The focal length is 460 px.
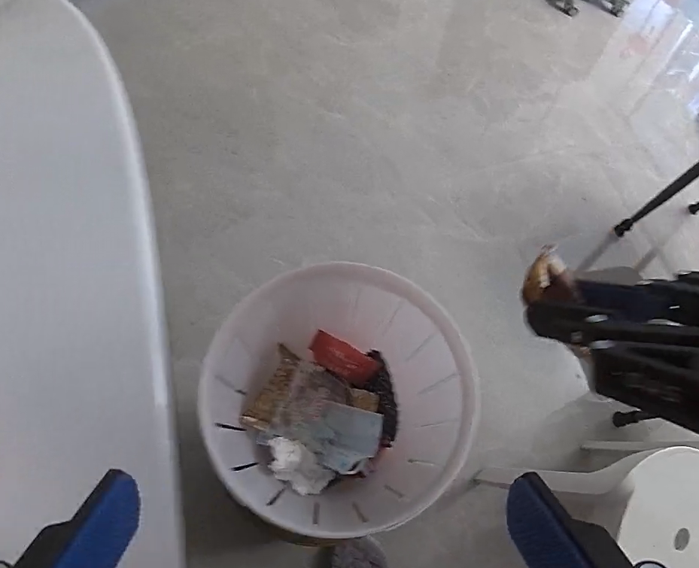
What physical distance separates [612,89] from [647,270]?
2.529 feet

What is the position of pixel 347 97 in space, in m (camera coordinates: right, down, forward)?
(-0.001, -0.513, 1.201)

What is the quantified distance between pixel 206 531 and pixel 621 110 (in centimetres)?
176.3

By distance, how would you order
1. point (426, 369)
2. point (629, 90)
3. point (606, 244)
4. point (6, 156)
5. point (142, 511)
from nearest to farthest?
point (142, 511)
point (6, 156)
point (426, 369)
point (606, 244)
point (629, 90)

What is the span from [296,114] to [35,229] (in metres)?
1.056

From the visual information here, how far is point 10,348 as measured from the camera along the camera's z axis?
0.164 meters

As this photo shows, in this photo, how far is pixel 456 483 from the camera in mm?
833

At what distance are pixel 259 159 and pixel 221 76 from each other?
1.151ft

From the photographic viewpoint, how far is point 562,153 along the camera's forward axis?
121.9 centimetres

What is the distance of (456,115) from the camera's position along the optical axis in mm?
1218

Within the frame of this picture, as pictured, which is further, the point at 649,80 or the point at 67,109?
the point at 649,80

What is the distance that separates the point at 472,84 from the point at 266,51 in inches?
24.25

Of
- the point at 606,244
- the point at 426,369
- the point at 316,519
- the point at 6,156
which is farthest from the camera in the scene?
the point at 606,244

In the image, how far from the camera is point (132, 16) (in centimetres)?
133.1

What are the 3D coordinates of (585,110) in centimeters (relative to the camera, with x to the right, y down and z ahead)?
(77.8, -59.8, 132.5)

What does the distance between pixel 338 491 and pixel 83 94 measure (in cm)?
45.2

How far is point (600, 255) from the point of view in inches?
43.03

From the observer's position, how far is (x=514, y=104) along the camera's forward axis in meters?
1.275

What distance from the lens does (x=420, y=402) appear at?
48.0cm

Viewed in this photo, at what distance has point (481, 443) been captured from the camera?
0.871m

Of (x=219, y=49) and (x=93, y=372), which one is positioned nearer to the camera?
(x=93, y=372)

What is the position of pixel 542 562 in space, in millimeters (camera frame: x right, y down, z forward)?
(45, 60, 83)

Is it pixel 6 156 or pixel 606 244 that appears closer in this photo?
pixel 6 156
